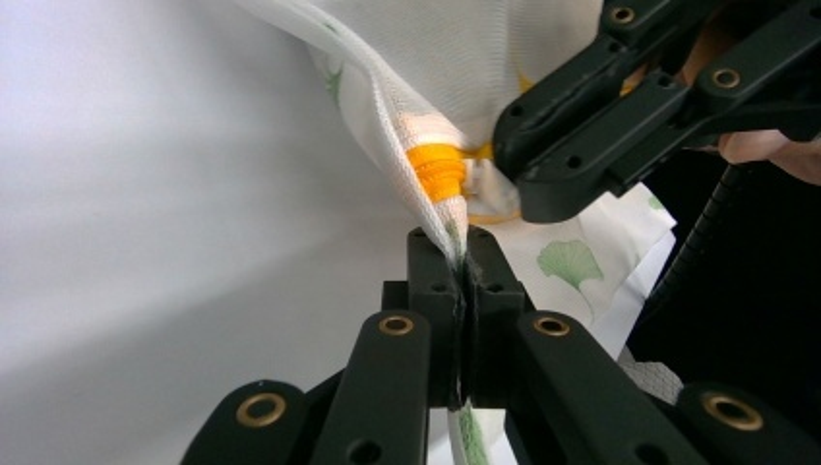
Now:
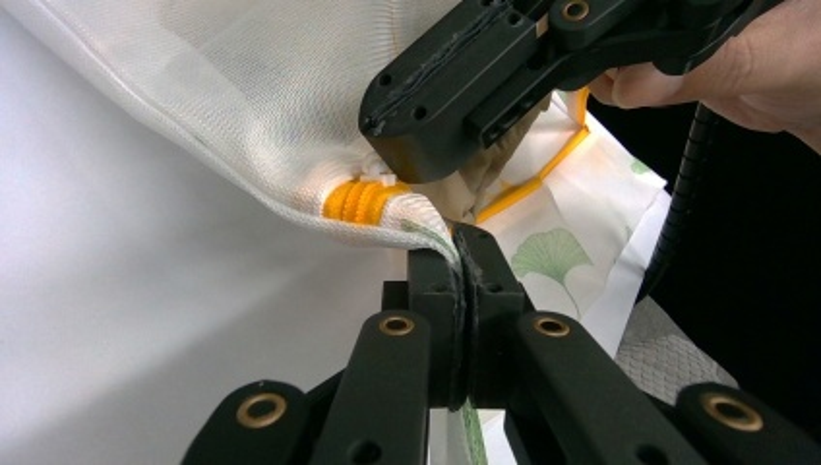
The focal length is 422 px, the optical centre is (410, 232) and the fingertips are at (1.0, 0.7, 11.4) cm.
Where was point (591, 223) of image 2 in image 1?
[606, 243]
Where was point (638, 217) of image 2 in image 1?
[646, 248]
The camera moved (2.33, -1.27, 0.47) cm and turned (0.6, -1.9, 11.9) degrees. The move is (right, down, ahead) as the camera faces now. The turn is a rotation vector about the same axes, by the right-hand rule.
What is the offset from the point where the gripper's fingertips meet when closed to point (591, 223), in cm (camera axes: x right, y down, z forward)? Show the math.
Match in image 1: (606, 243)
Lens distortion: small
With the camera's turn undone = (606, 243) rotated by (-0.6, 1.9, -11.9) degrees = (622, 205)
Parallax in x = 622 - 591 = 31 px
Pixels from centre = 622 - 410 = 212 px
Depth = (focal length * move right - pixels from centre * move ahead) / parallax = (422 * 2.33 - 212 * 0.47) / 31 = (983.26 - 99.64) / 31 = 883.62 / 31 = 28.5 cm
Right of the camera = (x - centre x) * depth / focal length = (591 - 410) * 28.5 / 422 = 12.2 cm
Down from the camera = (y - centre y) * depth / focal length = (223 - 232) * 28.5 / 422 = -0.6 cm
From the fingertips = (right, down, depth) - fingertips = (12.2, -0.6, 28.5) - (1.0, 0.7, 11.4) = (11.2, -1.3, 17.1) cm
Would the fingertips close on that exact spot? no
